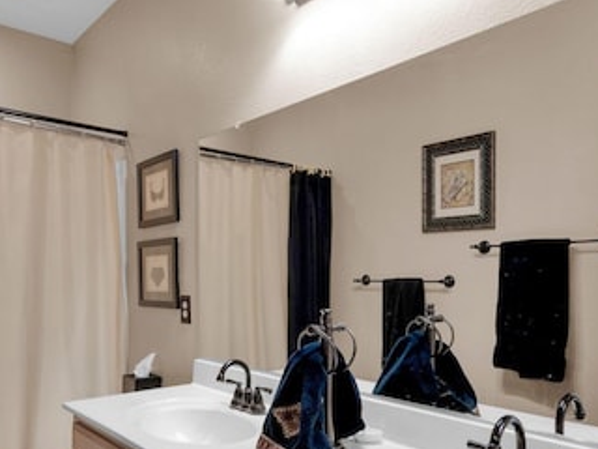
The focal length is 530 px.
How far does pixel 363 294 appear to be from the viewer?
57.0 inches

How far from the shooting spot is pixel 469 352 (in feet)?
4.03

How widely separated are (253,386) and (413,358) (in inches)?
25.2

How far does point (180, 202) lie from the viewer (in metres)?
2.13

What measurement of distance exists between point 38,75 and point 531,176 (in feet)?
9.03

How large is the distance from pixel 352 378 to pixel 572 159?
0.67 metres

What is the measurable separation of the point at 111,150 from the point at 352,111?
1461 millimetres

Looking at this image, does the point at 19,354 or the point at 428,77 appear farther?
the point at 19,354

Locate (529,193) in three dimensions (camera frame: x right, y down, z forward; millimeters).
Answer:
(481, -58, 1155)

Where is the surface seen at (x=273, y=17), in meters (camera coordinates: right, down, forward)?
(-0.09, -0.67, 1.81)

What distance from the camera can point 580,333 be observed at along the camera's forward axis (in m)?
1.07

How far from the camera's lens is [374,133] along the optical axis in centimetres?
147

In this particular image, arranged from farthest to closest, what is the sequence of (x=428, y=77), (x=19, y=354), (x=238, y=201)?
1. (x=19, y=354)
2. (x=238, y=201)
3. (x=428, y=77)

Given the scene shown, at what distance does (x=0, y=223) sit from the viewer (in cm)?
224

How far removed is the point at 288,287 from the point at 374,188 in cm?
44

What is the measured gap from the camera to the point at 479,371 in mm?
1209

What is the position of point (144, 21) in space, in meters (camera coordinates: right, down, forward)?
(-0.70, -0.90, 2.44)

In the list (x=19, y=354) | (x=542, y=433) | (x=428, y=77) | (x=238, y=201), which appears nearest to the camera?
(x=542, y=433)

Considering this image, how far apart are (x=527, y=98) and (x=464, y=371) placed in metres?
0.62

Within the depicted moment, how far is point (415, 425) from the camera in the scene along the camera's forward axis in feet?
4.08

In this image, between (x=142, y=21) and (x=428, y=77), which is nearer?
(x=428, y=77)

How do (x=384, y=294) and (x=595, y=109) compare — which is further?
(x=384, y=294)

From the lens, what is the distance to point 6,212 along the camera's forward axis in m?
2.26
